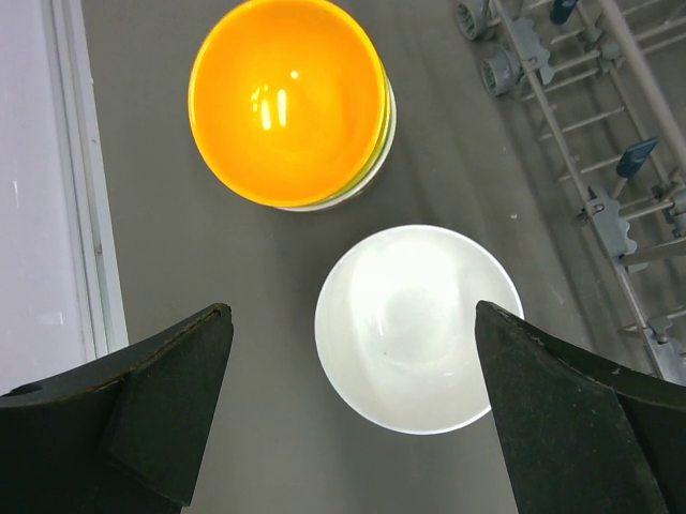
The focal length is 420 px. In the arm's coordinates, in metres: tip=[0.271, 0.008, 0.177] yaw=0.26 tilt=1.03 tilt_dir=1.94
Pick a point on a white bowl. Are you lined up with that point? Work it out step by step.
White bowl: at (418, 327)
Spot straight below the gripper: (393, 314)
Error right in the image ≈ 0.016 m
Error up in the image ≈ -0.008 m
Image right, in the arm's axes = (cos(yaw), sin(yaw)) = (cos(0.26), sin(0.26)) = (0.966, 0.257)
Image up, in the arm's axes = (-sin(yaw), cos(yaw)) = (-0.257, 0.966)
Move = error right * image right + error up * image up = 0.016 * (0.966, 0.257) + (-0.008) * (-0.257, 0.966) = (0.018, -0.004) m
New position = tip + move = (0.271, 0.008) + (0.018, -0.004) = (0.289, 0.004) m
Distance to move = sqrt(0.018^2 + (-0.004)^2) = 0.018 m
Lined up (within 0.02 m)? 0.018 < 0.02, so yes
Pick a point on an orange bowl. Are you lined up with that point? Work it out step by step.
Orange bowl: at (287, 99)
Spot straight below the gripper: (393, 314)
Error right in the image ≈ -0.054 m
Error up in the image ≈ 0.128 m
Image right, in the arm's axes = (cos(yaw), sin(yaw)) = (cos(0.26), sin(0.26)) = (0.966, 0.257)
Image up, in the arm's axes = (-sin(yaw), cos(yaw)) = (-0.257, 0.966)
Move = error right * image right + error up * image up = -0.054 * (0.966, 0.257) + 0.128 * (-0.257, 0.966) = (-0.085, 0.110) m
New position = tip + move = (0.271, 0.008) + (-0.085, 0.110) = (0.186, 0.118) m
Distance to move = sqrt((-0.085)^2 + 0.110^2) = 0.139 m
Lined up (within 0.02 m)? 0.139 >= 0.02, so no
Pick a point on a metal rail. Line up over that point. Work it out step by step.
Metal rail: at (75, 182)
Spot straight below the gripper: (393, 314)
Error right in the image ≈ -0.303 m
Error up in the image ≈ 0.127 m
Image right, in the arm's axes = (cos(yaw), sin(yaw)) = (cos(0.26), sin(0.26)) = (0.966, 0.257)
Image up, in the arm's axes = (-sin(yaw), cos(yaw)) = (-0.257, 0.966)
Move = error right * image right + error up * image up = -0.303 * (0.966, 0.257) + 0.127 * (-0.257, 0.966) = (-0.325, 0.045) m
New position = tip + move = (0.271, 0.008) + (-0.325, 0.045) = (-0.054, 0.053) m
Distance to move = sqrt((-0.325)^2 + 0.045^2) = 0.328 m
Lined up already (within 0.02 m)? 0.328 >= 0.02, so no
